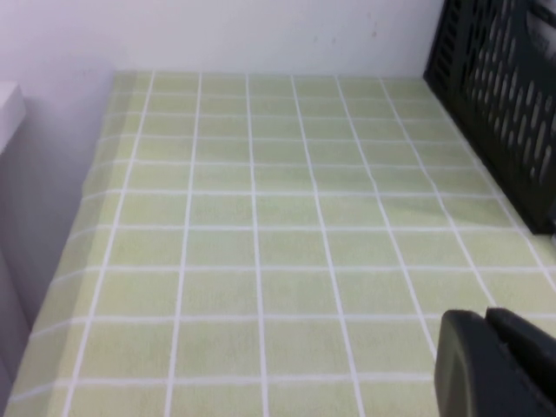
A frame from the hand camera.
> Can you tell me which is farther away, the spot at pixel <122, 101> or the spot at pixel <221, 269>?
spot at pixel <122, 101>
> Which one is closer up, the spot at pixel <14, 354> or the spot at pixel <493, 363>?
spot at pixel <493, 363>
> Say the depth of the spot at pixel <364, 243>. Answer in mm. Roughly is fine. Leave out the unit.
365
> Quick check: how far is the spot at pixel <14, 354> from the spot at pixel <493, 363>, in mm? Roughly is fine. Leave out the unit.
718
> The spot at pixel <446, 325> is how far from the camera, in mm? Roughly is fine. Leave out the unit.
111
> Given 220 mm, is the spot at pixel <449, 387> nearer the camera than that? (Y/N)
Y
